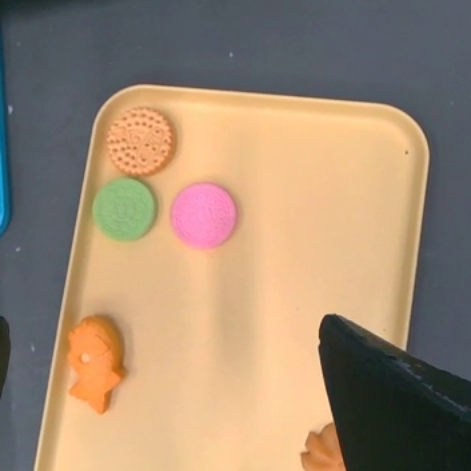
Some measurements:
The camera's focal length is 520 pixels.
(1) With the photo rotated by two full turns, is the green round at [124, 203] to the left or right of the pink round at [204, 214]?
Solution: Left.
(2) Suppose the picture is reflected across a vertical line. Would the pink round at [204, 214] then sit to the right or left of the green round at [124, 203]?
Solution: Left.
